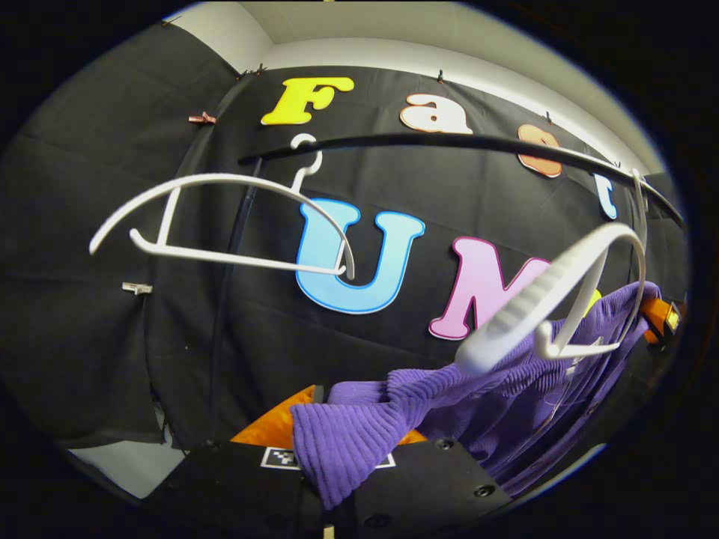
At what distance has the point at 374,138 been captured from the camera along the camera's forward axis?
21.3 cm

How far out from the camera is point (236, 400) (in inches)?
25.41

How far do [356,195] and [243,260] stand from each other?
46.6 cm

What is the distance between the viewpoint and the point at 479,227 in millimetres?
586

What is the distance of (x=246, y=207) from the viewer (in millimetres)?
318

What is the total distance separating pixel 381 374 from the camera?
0.61 meters

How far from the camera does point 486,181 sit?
587 millimetres

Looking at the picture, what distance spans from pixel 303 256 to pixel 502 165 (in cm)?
68.8

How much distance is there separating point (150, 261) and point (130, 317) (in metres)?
0.22

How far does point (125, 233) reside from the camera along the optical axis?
0.43 m

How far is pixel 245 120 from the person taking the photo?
0.64 meters

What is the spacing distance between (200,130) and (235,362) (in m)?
0.98

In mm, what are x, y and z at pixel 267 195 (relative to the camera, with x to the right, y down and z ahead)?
(-264, -251, 632)

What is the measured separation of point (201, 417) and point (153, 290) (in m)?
0.64

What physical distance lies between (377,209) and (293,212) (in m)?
0.23

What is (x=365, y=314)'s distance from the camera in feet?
1.99

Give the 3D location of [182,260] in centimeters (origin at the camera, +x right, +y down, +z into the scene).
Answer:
(-55.9, -3.8, 61.0)

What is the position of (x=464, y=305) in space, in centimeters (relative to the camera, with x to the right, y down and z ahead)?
(28.0, 10.3, 58.3)
